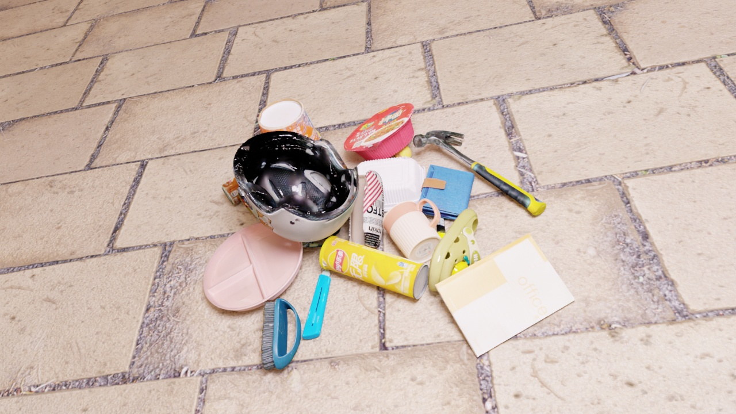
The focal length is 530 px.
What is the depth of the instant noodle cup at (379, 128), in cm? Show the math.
Opposite edges: (345, 150), (413, 105)
True size parallel to the image plane ≈ 19.3 cm
Apparent size = √((413 − 345)² + (150 − 105)²) = 82 px
Distance = focal length × true size ÷ apparent size = 530 × 19.3 ÷ 82 = 124.7 cm
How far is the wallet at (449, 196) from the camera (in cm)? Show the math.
Opposite edges: (453, 169), (443, 218)
True size parallel to the image plane ≈ 10.9 cm
Apparent size = √((453 − 443)² + (218 − 169)²) = 50 px
Distance = focal length × true size ÷ apparent size = 530 × 10.9 ÷ 50 = 115.5 cm
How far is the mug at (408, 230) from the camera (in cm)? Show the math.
Opposite edges: (421, 199), (421, 262)
True size parallel to the image plane ≈ 12.8 cm
Apparent size = 262 − 199 = 63 px
Distance = focal length × true size ÷ apparent size = 530 × 12.8 ÷ 63 = 107.7 cm
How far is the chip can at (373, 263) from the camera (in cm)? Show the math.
Opposite edges: (320, 250), (428, 284)
True size parallel to the image plane ≈ 22.2 cm
Apparent size = √((428 − 320)² + (284 − 250)²) = 113 px
Distance = focal length × true size ÷ apparent size = 530 × 22.2 ÷ 113 = 104.1 cm
